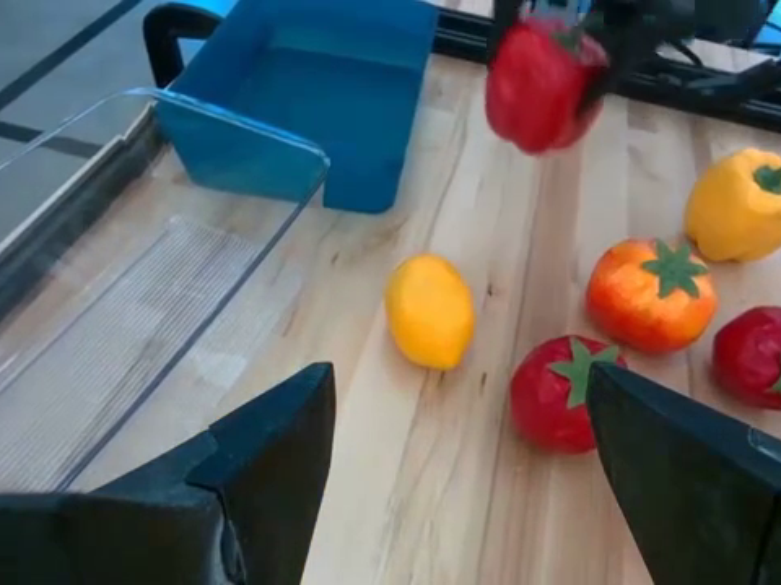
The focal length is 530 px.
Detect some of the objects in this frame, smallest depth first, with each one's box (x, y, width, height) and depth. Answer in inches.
- red tomato: [509, 336, 117, 117]; 11.1 in
- yellow lemon: [386, 254, 89, 116]; 12.5 in
- orange tomato: [586, 239, 132, 114]; 13.0 in
- blue plastic bin: [159, 0, 279, 213]; 21.4 in

